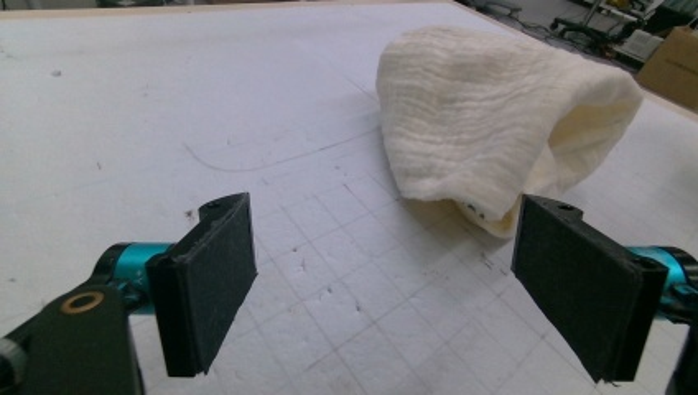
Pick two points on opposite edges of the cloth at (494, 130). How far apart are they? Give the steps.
True size ≈ 14.4 cm
Edge pixels: (378, 91), (596, 165)
Apparent size = sqrt((596 - 378)^2 + (165 - 91)^2) = 230 px
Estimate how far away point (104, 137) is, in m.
0.194
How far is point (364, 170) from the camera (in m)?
0.215
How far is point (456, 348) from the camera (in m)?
0.144
